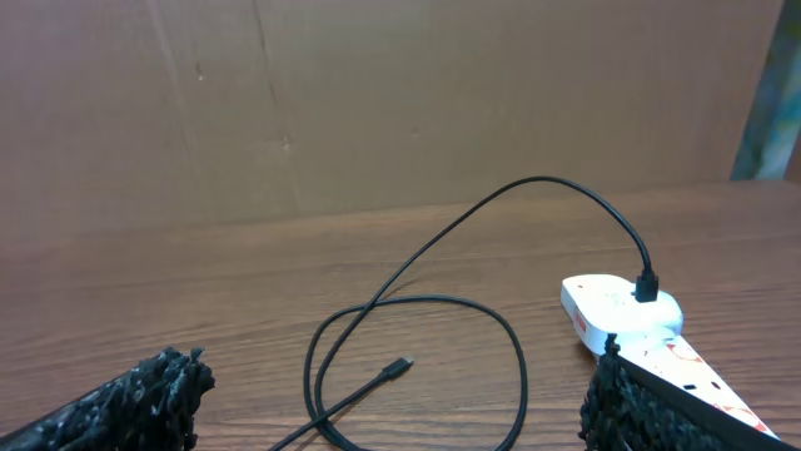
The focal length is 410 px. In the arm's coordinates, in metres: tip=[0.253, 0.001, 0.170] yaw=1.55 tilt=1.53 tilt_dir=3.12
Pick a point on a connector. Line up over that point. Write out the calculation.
Connector: pixel (646, 287)
Where the gripper would land: below the image
Error right in the image: about 0.169 m
Error up in the image: about 0.171 m
Image right, in the arm's axes = (cos(yaw), sin(yaw)) = (cos(1.55), sin(1.55)) = (0.021, 1.000)
Image up, in the arm's axes = (-sin(yaw), cos(yaw)) = (-1.000, 0.021)
Move = error right * image right + error up * image up = 0.169 * (0.021, 1.000) + 0.171 * (-1.000, 0.021) = (-0.167, 0.173) m
Goal = tip + move = (0.253, 0.001) + (-0.167, 0.173) = (0.086, 0.174) m
Length of the move = sqrt((-0.167)^2 + 0.173^2) = 0.240 m
Lined up already (within 0.02 m)? 0.240 >= 0.02, so no
